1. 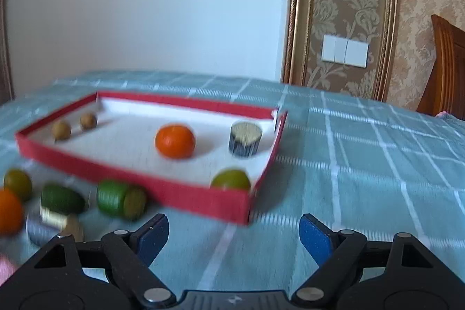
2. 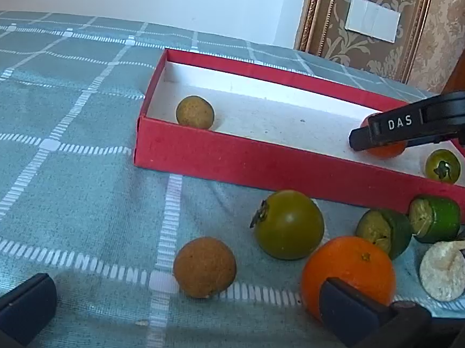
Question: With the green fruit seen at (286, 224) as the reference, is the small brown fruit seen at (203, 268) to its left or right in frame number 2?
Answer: left

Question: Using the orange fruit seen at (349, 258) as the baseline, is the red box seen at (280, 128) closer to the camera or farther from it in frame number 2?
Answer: farther

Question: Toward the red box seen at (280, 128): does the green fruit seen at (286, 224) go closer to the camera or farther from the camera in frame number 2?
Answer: farther

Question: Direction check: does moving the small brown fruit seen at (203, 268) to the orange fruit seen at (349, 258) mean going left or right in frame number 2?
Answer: right

